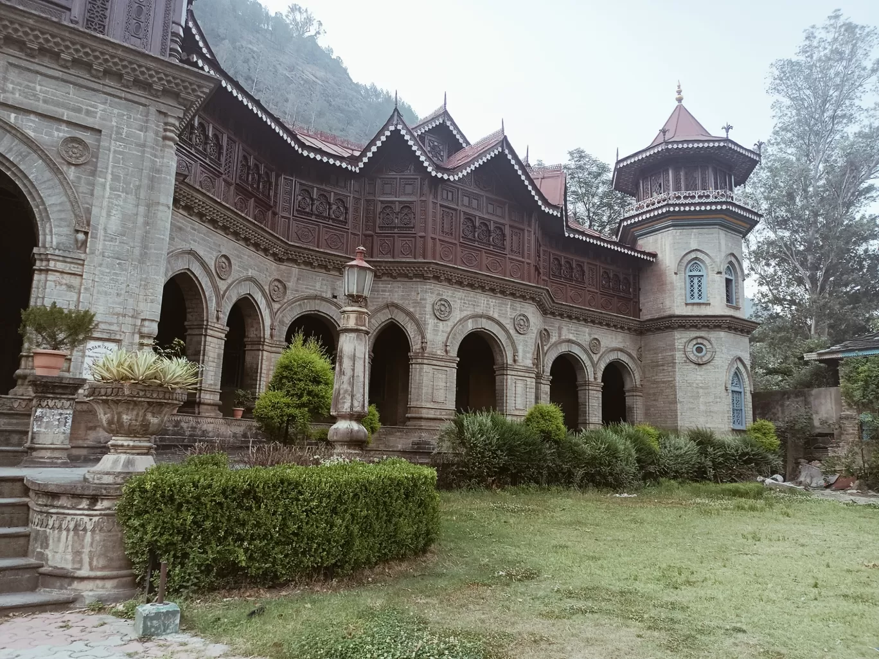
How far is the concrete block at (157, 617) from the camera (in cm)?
431.6
